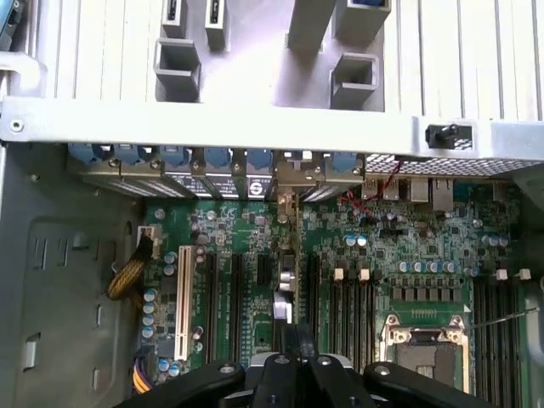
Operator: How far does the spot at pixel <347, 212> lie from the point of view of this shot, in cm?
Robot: about 28.0 centimeters
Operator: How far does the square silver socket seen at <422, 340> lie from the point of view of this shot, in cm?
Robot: about 27.4 centimeters
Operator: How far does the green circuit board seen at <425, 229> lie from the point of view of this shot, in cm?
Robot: about 28.0 centimeters
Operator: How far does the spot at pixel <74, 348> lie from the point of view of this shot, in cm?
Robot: about 18.0 centimeters
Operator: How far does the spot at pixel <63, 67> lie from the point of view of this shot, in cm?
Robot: about 29.7 centimeters
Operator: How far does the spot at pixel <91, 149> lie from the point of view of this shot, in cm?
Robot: about 15.1 centimeters
